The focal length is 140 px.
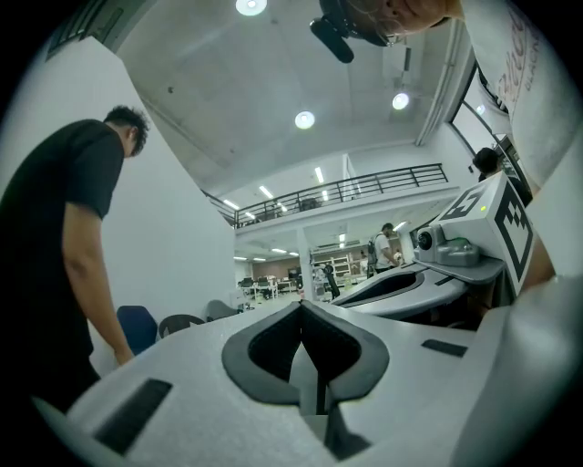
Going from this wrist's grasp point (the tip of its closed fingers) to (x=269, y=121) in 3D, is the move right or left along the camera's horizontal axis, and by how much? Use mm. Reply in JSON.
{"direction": "left", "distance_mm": 955}

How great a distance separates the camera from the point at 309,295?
3647 mm

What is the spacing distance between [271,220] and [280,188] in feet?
11.258

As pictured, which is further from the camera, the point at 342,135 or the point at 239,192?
the point at 239,192

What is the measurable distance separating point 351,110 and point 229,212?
18.703ft

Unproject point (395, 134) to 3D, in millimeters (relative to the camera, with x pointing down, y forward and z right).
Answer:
(-3681, 3813, 3699)

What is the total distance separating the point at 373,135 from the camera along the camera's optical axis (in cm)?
403.1

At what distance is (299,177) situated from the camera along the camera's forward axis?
6555mm

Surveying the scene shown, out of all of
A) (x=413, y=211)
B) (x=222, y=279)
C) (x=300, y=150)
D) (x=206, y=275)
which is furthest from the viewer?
(x=300, y=150)

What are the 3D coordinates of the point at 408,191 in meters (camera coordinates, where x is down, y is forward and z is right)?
(-1.189, 3.257, 3.239)

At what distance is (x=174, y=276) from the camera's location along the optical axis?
51.55 inches

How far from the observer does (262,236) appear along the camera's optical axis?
4648mm

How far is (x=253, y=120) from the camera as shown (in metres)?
3.855

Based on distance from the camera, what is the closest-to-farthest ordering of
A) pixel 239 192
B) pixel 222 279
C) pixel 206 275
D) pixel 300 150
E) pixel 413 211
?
pixel 206 275, pixel 222 279, pixel 413 211, pixel 300 150, pixel 239 192

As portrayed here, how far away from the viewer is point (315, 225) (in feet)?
13.677

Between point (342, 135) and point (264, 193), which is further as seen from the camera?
point (264, 193)

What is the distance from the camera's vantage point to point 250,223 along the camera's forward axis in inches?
202.49

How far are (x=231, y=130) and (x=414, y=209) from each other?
679.9cm

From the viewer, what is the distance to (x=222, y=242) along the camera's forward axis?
90.08 inches

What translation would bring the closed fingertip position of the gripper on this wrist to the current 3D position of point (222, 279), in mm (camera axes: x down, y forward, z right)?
(732, 1976, -1252)

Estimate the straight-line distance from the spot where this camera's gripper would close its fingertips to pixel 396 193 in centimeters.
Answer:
448.9

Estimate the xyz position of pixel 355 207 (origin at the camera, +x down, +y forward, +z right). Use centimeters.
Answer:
(-73.1, 373.6, 169.2)

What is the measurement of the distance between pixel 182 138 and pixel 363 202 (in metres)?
6.958

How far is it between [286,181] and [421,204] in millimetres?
5779

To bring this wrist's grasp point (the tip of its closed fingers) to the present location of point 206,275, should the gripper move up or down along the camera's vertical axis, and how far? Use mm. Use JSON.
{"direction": "down", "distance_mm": 588}

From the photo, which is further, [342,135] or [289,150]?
[289,150]

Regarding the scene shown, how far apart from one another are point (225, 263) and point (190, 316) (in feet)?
3.582
